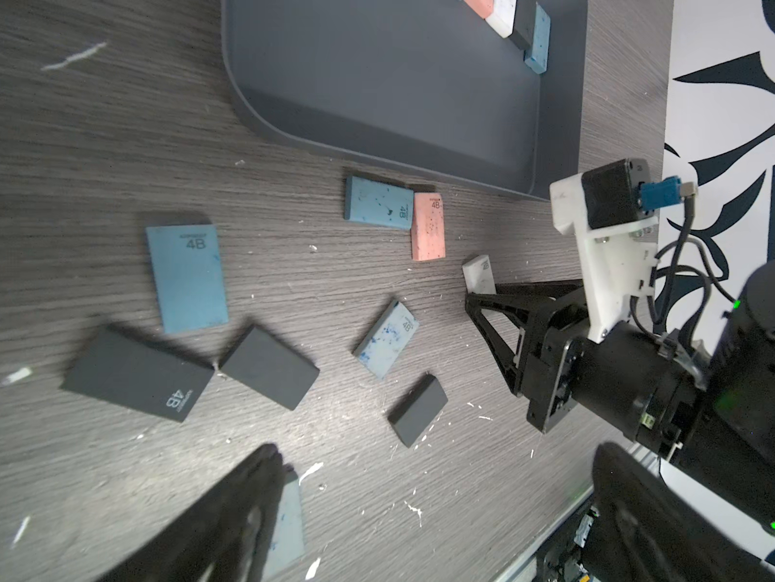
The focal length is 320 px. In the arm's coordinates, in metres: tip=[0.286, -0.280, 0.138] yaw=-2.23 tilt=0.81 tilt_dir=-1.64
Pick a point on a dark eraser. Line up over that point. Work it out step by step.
Dark eraser: at (260, 362)
Where the gripper would land: (300, 369)
Gap right in the picture ≈ -0.021 m
Gap up in the picture ≈ 0.007 m
Picture right, in the arm's axes = (cos(yaw), sin(yaw)) = (cos(-2.23), sin(-2.23)) = (-0.612, -0.790)
Picture up, in the arm's axes = (-sin(yaw), cos(yaw)) = (0.790, -0.612)
Move = gap right * picture right + gap up * picture up = -0.021 * (-0.612, -0.790) + 0.007 * (0.790, -0.612) = (0.018, 0.012) m
New position = tip + move = (0.286, -0.280) + (0.018, 0.012) = (0.304, -0.268) m
Length of the move = sqrt(0.018^2 + 0.012^2) = 0.022 m
Lined up to begin with (within 0.02 m)? 0.022 >= 0.02, so no
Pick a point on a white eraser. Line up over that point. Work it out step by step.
White eraser: at (476, 269)
Where the gripper would land: (300, 369)
Gap right in the picture ≈ 0.146 m
Gap up in the picture ≈ 0.048 m
Picture right, in the arm's axes = (cos(yaw), sin(yaw)) = (cos(-2.23), sin(-2.23)) = (-0.612, -0.790)
Picture up, in the arm's axes = (-sin(yaw), cos(yaw)) = (0.790, -0.612)
Move = gap right * picture right + gap up * picture up = 0.146 * (-0.612, -0.790) + 0.048 * (0.790, -0.612) = (-0.051, -0.145) m
New position = tip + move = (0.286, -0.280) + (-0.051, -0.145) = (0.235, -0.425) m
Length of the move = sqrt((-0.051)^2 + (-0.145)^2) = 0.154 m
Lined up to begin with (within 0.02 m)? 0.154 >= 0.02, so no
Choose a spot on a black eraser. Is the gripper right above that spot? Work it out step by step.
Black eraser: at (124, 372)
Where the gripper would land: (300, 369)
Gap right in the picture ≈ -0.070 m
Gap up in the picture ≈ 0.012 m
Picture right, in the arm's axes = (cos(yaw), sin(yaw)) = (cos(-2.23), sin(-2.23)) = (-0.612, -0.790)
Picture up, in the arm's axes = (-sin(yaw), cos(yaw)) = (0.790, -0.612)
Move = gap right * picture right + gap up * picture up = -0.070 * (-0.612, -0.790) + 0.012 * (0.790, -0.612) = (0.052, 0.048) m
New position = tip + move = (0.286, -0.280) + (0.052, 0.048) = (0.338, -0.232) m
Length of the move = sqrt(0.052^2 + 0.048^2) = 0.071 m
Lined up (within 0.02 m)? 0.071 >= 0.02, so no
